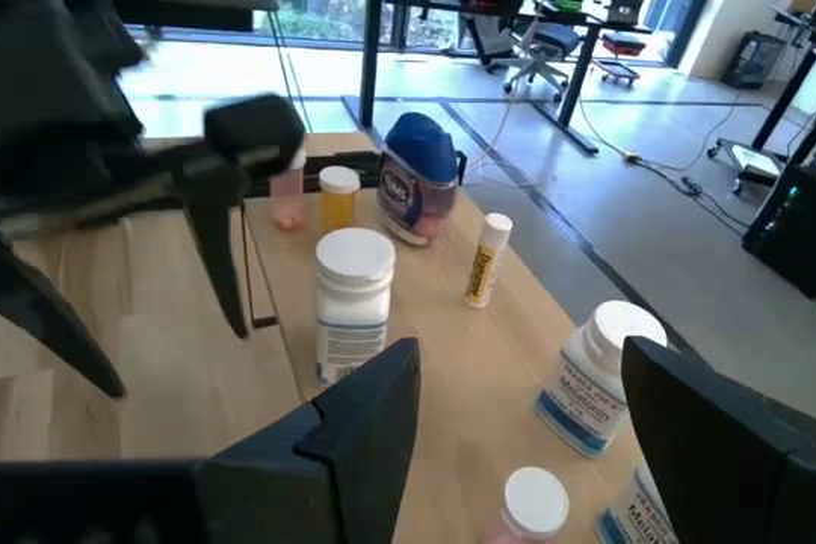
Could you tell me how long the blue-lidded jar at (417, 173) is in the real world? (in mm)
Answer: 95 mm
